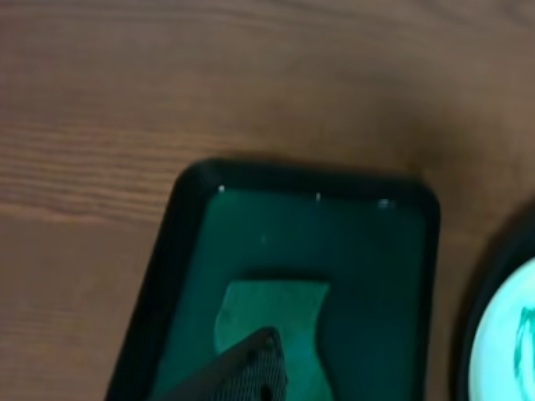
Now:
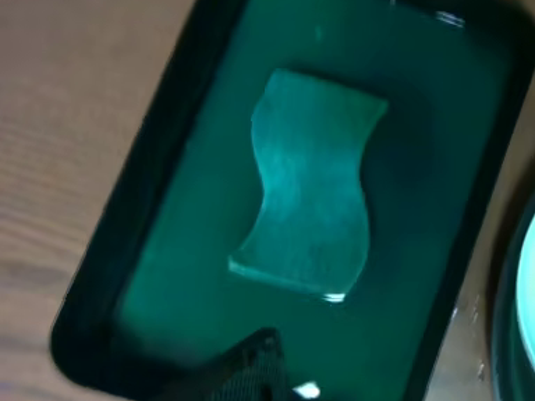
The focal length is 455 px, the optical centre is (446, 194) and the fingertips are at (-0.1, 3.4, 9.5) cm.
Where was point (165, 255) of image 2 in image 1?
out of view
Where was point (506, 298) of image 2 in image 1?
out of view
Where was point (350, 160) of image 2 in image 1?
[305, 343]
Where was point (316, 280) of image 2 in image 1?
out of view
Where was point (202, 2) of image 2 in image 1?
[163, 237]
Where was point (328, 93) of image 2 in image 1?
[276, 290]
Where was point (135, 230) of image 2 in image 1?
out of view
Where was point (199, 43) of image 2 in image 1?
[164, 274]
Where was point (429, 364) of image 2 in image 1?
out of view
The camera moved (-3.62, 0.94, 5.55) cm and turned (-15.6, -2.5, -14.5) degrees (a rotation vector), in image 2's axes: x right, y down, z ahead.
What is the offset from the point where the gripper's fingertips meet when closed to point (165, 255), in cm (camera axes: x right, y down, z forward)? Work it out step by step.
In image 1: out of view, so can't triangulate
Estimated depth ≈ 26.5 cm
Right of the camera ≈ -16.6 cm
Down from the camera ≈ 3.6 cm
From the fingertips = (right, down, depth) − fingertips = (-16.6, 3.6, 26.5) − (-0.1, 3.4, 9.5) = (-16.5, 0.2, 17.0) cm
Between the fingers? no
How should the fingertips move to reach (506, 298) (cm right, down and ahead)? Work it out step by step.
In image 1: out of view, so can't triangulate
Estimated depth ≈ 26.7 cm
Right of the camera = (x − centre x) × depth ÷ focal length = (506 − 446) × 26.7 ÷ 455 = 3.5 cm
Down from the camera = (y − centre y) × depth ÷ focal length = (298 − 194) × 26.7 ÷ 455 = 6.1 cm
From the fingertips = (right, down, depth) − fingertips = (3.5, 6.1, 26.7) − (-0.1, 3.4, 9.5) = (3.6, 2.7, 17.2) cm
Between the fingers? no
